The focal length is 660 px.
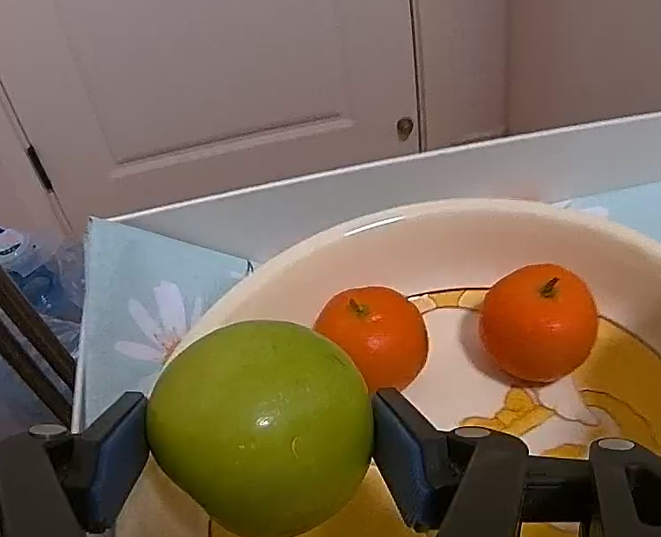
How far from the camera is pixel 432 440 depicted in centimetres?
11.3

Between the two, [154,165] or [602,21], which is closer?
[602,21]

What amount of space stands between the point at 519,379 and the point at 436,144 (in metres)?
1.193

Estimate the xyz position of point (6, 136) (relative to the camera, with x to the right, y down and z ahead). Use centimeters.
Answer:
(-61.3, -25.1, 112.1)

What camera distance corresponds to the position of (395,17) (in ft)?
3.665

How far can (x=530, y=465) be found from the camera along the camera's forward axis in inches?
4.04

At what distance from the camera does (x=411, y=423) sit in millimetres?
123

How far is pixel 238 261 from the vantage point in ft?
0.813

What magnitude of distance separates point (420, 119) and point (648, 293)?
113.9 centimetres

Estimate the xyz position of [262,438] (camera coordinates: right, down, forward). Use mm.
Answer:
(-13, 33, 122)

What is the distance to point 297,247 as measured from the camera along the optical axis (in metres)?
0.219

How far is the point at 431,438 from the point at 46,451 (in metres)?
0.067

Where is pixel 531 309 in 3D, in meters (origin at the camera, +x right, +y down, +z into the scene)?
(0.061, 0.012, 0.193)

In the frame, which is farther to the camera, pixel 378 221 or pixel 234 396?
pixel 378 221

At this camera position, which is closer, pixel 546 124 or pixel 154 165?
pixel 546 124

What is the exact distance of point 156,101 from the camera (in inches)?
45.40

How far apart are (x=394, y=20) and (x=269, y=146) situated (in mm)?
353

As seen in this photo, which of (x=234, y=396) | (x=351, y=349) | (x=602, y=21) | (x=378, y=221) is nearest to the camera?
(x=234, y=396)

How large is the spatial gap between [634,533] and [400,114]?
1.258 m

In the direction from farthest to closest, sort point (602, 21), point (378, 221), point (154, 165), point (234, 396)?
point (154, 165) > point (602, 21) > point (378, 221) > point (234, 396)

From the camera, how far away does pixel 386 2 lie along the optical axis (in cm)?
108.9

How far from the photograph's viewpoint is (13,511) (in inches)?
2.90

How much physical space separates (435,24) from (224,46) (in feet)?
1.277
